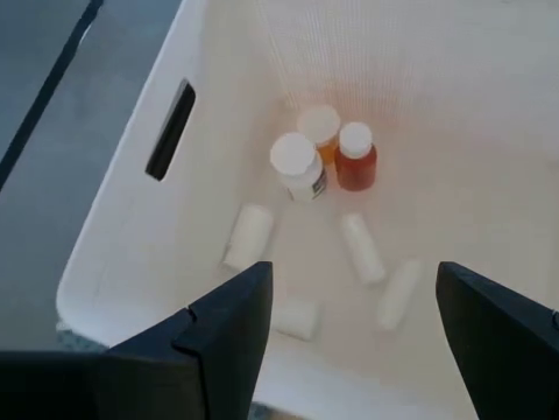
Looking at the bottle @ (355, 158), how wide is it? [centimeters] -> Roughly 4.0 centimeters.
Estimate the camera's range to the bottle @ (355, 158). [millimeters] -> Depth: 350 millimeters.
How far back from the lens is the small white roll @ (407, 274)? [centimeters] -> Maybe 40.0 centimeters.
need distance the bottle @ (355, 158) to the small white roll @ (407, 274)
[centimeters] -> Somewhere around 14.0 centimeters.
